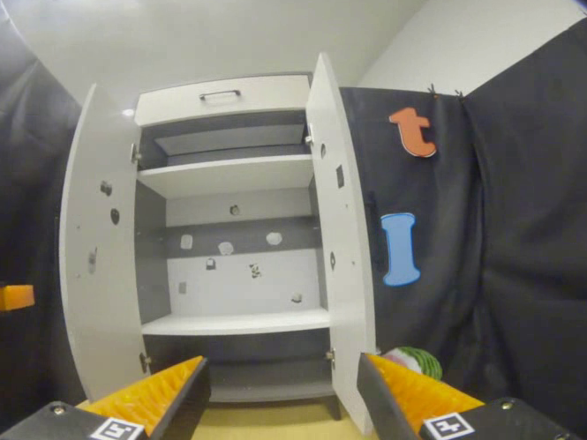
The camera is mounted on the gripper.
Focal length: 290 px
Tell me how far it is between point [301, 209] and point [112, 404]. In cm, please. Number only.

89.7

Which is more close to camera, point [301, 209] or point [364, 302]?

point [364, 302]

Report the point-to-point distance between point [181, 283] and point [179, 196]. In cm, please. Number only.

34.0

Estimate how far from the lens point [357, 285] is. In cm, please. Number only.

42.1

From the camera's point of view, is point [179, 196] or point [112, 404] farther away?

point [179, 196]

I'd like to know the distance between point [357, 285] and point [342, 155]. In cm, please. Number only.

23.7

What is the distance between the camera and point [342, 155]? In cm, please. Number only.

45.0

